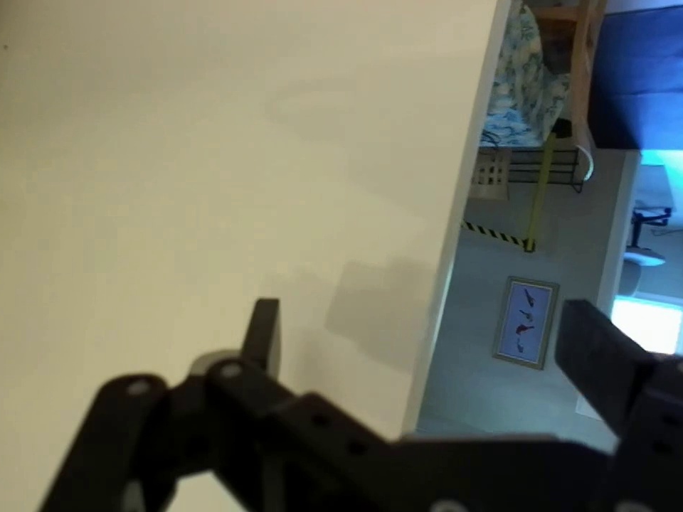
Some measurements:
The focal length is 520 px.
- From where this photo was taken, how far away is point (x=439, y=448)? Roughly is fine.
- 9cm
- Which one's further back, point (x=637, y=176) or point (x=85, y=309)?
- point (x=637, y=176)
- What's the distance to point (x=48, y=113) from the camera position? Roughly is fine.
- 35cm
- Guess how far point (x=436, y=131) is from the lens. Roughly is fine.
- 18cm
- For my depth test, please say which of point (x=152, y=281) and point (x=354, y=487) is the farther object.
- point (x=152, y=281)
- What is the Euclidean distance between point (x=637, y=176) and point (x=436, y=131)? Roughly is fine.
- 475cm
